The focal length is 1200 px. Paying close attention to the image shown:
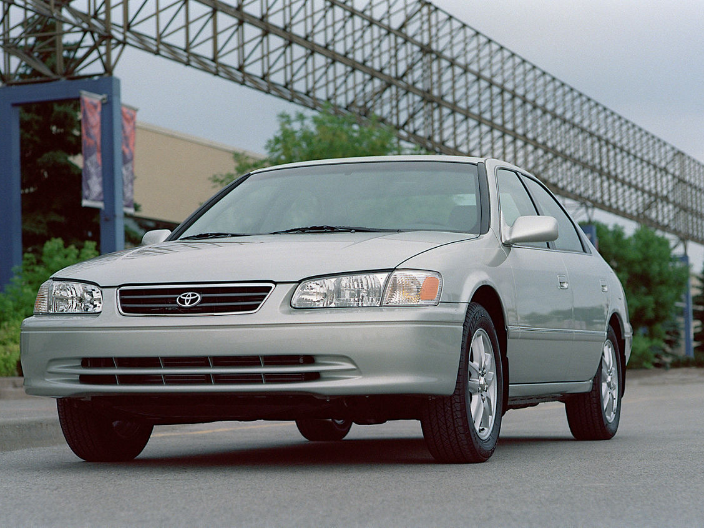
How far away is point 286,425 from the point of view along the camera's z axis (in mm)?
11189

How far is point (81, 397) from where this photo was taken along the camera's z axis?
5851mm

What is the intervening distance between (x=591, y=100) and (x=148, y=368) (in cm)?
5305

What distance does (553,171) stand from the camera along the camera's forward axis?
5060 centimetres

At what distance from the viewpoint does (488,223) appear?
6.56 meters

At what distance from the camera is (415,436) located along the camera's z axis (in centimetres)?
912

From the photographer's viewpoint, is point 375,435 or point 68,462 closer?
point 68,462

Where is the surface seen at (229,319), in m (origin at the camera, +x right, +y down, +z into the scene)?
(-0.56, 0.25, 5.50)

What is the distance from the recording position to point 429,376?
5.54 meters

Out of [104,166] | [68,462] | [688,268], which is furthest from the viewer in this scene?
[688,268]

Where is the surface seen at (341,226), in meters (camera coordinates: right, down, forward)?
(-0.06, -0.20, 6.50)

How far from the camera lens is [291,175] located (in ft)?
24.2

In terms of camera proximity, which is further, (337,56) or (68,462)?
(337,56)

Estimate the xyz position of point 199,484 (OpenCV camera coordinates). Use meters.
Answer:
(-0.68, 0.98, 5.30)

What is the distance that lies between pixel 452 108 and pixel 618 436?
33486 millimetres

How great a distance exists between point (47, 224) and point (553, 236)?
28.9 meters

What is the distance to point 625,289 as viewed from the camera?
53031mm

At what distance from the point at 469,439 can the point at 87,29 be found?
1997 centimetres

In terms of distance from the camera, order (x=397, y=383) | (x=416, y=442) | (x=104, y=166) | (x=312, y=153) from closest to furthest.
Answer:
(x=397, y=383), (x=416, y=442), (x=104, y=166), (x=312, y=153)

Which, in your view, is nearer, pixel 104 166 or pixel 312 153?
pixel 104 166

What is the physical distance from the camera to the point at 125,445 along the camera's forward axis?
6.59 meters

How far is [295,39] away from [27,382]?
87.4 feet

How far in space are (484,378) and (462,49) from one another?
126 feet
